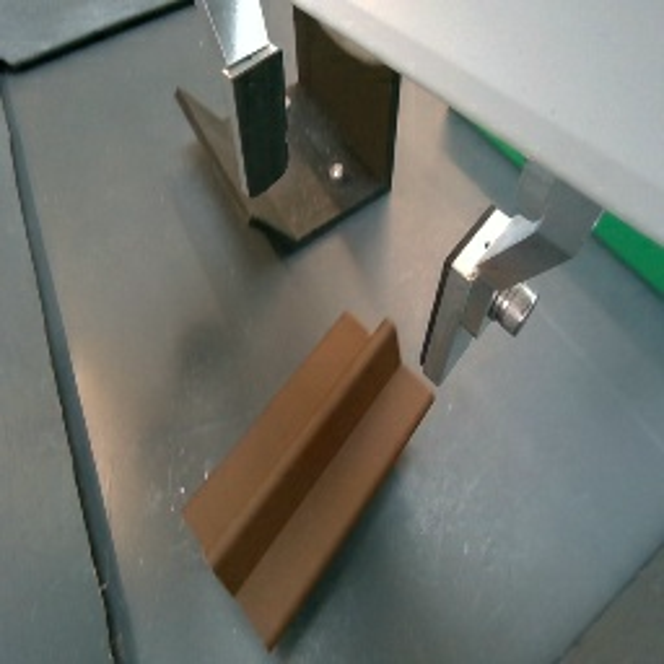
> Estimate how far from the lens the point at (x=289, y=571) is. No need to be exact.
Maybe 6in.
> Give me the range from the camera to the point at (x=175, y=255). No need to be exact.
Looks like 10in.
> I'd like the distance from the camera to the point at (x=71, y=426). No need to be exact.
Depth: 8in.
> What is the distance between the camera and the point at (x=68, y=447)? No need to be exact.
Roughly 8in.
> please estimate depth for the point at (x=60, y=86)
No need to be exact.
14in.
> What's the distance from my viewpoint to the point at (x=582, y=141)? No need to be exact.
Depth: 2in.
> What distance is the point at (x=216, y=154) from the camera at? No need to be exact.
10in.
